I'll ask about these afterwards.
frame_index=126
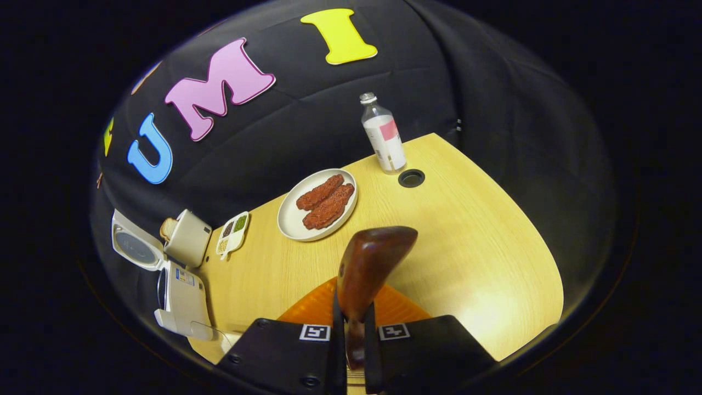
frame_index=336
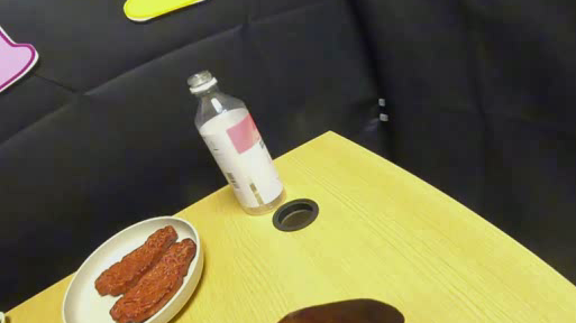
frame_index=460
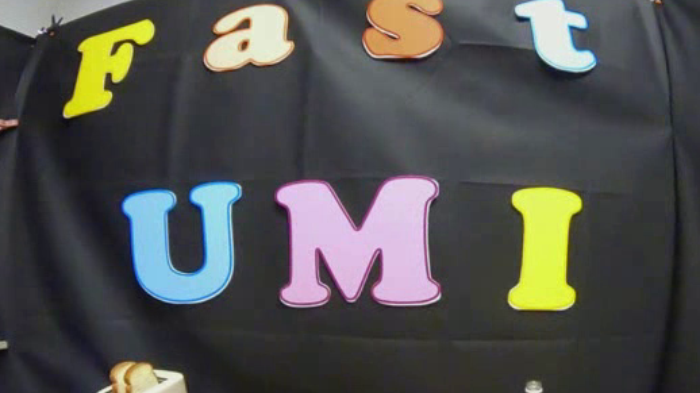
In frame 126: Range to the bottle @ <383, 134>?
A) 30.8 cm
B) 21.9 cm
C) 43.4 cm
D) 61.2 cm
A) 30.8 cm
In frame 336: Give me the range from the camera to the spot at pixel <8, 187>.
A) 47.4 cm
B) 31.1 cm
A) 47.4 cm
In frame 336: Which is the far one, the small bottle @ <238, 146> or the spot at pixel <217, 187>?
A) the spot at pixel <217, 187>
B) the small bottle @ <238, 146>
A) the spot at pixel <217, 187>
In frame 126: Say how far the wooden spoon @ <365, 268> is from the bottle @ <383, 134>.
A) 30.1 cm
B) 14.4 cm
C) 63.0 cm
A) 30.1 cm
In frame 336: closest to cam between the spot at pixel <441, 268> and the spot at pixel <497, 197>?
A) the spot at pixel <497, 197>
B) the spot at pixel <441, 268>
B) the spot at pixel <441, 268>
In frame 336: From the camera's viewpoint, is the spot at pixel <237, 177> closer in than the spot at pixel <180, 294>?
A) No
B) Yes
A) No
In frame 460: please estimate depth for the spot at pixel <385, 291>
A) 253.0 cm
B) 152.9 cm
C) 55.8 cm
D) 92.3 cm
D) 92.3 cm
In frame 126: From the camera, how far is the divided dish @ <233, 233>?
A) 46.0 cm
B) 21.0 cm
A) 46.0 cm
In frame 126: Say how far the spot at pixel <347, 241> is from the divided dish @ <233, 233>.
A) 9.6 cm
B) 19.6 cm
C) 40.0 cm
C) 40.0 cm
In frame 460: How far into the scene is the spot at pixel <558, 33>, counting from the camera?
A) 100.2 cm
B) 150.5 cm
A) 100.2 cm
